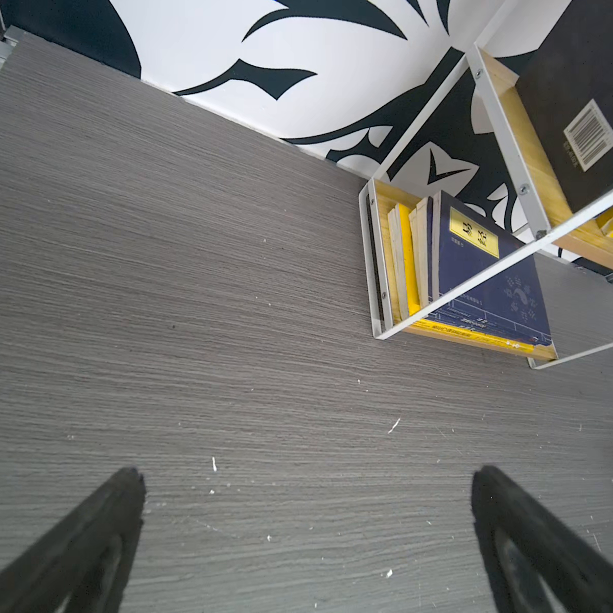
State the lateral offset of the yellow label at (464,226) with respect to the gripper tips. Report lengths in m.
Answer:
Estimate: 0.194 meters to the right.
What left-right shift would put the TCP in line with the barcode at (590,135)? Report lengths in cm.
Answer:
20.9 centimeters to the right or so.
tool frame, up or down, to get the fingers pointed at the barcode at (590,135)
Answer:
You'd move up.
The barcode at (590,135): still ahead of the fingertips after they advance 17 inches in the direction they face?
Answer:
no
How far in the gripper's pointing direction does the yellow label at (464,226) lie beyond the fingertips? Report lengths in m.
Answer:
Approximately 0.333 meters.
